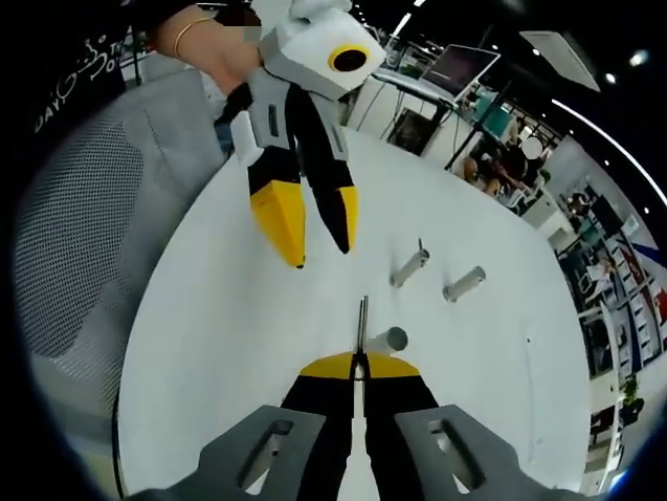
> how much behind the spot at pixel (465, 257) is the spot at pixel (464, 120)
The gap is 1164 millimeters.
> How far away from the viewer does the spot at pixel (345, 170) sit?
Roughly 160 millimeters from the viewpoint.
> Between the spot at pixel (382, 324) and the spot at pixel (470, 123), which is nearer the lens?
The spot at pixel (382, 324) is nearer.
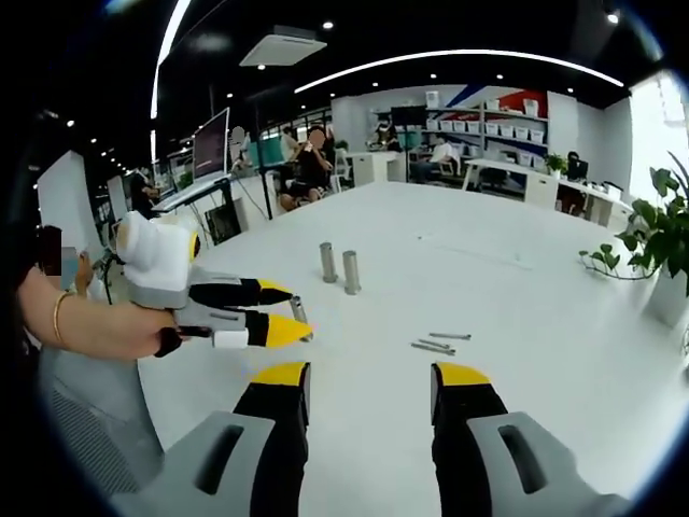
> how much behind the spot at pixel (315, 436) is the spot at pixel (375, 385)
The gap is 49 millimeters.
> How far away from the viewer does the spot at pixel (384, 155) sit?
Roughly 3518 millimeters from the viewpoint.
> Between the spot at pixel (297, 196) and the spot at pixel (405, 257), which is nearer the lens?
The spot at pixel (405, 257) is nearer.
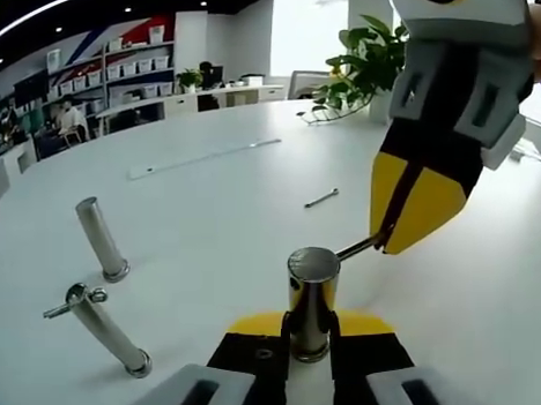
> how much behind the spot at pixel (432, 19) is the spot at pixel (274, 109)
The gap is 810 millimeters.
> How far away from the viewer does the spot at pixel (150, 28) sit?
Roughly 3775 millimeters from the viewpoint.
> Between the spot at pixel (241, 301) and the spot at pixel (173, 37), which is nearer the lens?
The spot at pixel (241, 301) is nearer.
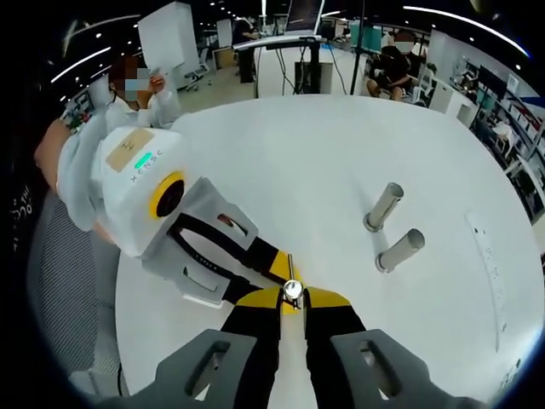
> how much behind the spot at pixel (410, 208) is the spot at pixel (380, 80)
The gap is 1279 millimeters.
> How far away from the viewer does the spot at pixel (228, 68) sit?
Roughly 3556 millimeters from the viewpoint.
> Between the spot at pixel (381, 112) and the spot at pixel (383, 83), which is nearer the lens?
The spot at pixel (381, 112) is nearer.
